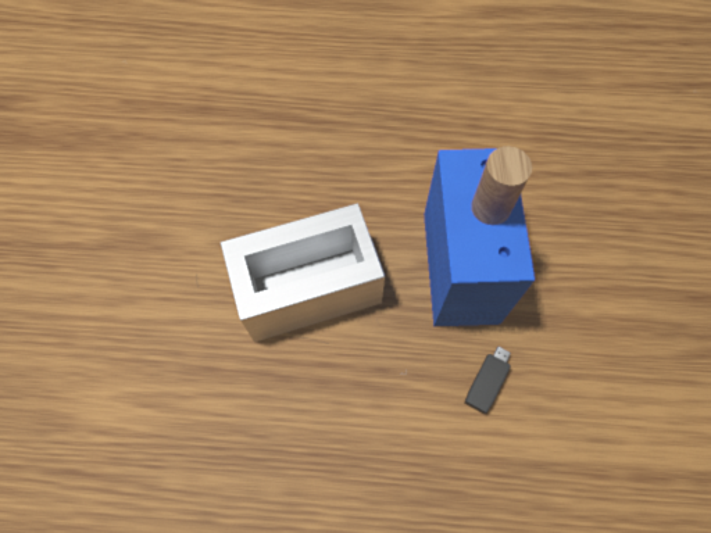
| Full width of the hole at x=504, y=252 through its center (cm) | 0.6 |
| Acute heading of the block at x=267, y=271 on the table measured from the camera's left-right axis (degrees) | 18 |
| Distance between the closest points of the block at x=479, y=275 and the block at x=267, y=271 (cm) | 2.9 |
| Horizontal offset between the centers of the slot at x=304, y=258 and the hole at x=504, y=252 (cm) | 9.8 |
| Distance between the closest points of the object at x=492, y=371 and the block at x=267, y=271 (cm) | 6.6 |
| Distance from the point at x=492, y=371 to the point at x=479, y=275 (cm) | 7.3 |
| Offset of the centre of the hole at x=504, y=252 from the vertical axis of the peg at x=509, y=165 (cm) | 2.4 |
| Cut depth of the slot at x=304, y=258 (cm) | 3.4 |
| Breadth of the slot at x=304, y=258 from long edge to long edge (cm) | 2.3 |
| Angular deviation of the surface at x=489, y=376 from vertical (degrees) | 89 |
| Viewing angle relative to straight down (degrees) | 22 |
